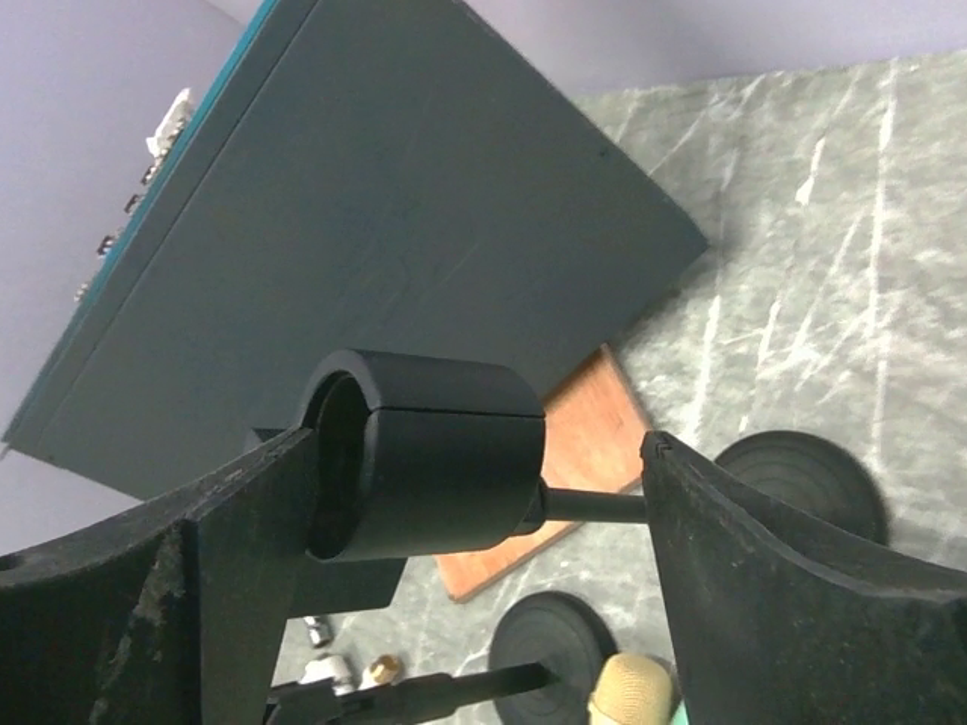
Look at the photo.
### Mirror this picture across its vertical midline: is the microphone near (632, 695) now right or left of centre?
left

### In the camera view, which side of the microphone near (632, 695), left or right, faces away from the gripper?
right

